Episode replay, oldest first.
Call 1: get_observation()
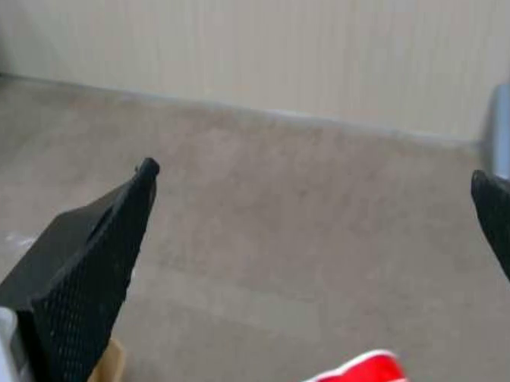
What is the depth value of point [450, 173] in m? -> About 0.730 m.
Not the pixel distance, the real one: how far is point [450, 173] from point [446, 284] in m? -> That's roughly 0.255 m.
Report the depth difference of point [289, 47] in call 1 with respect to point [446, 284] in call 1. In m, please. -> The gap is 0.281 m.
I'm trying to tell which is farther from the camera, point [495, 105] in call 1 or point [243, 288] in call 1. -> Point [495, 105] in call 1 is farther.
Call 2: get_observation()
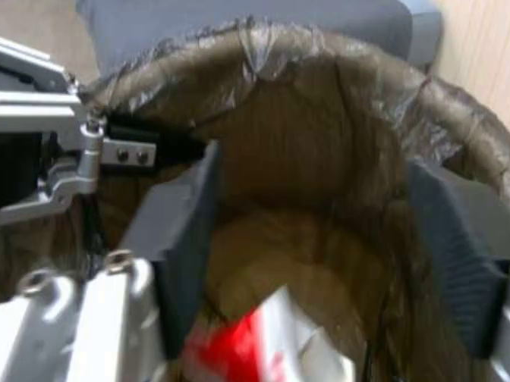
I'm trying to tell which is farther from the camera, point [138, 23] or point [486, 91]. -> point [486, 91]
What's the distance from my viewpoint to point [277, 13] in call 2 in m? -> 0.769 m.
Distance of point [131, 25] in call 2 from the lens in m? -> 0.700 m from the camera.
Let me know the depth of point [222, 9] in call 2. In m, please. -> Roughly 0.774 m from the viewpoint.
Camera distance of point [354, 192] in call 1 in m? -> The camera is 0.700 m from point [354, 192] in call 1.
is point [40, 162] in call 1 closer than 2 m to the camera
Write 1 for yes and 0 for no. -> 1
